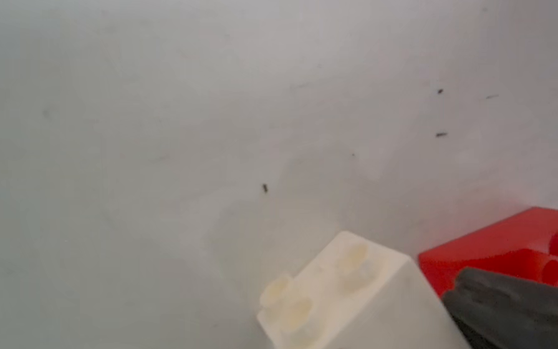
Find the depth of point (189, 294).
a) 19.3 cm
b) 10.1 cm
c) 36.9 cm
d) 5.3 cm
Answer: b
Give me the range from the camera to point (353, 152).
a) 11.0 cm
b) 22.5 cm
Answer: a
Distance of point (155, 120) from the lens?
a) 2.4 cm
b) 9.6 cm
c) 4.8 cm
Answer: b
Can you tell how far point (227, 65) is from the camera?
a) 22.2 cm
b) 14.9 cm
c) 6.7 cm
d) 10.0 cm
Answer: d
How far is point (444, 167) from point (39, 34)?
a) 2.3 cm
b) 4.8 cm
c) 1.1 cm
d) 10.2 cm
Answer: d
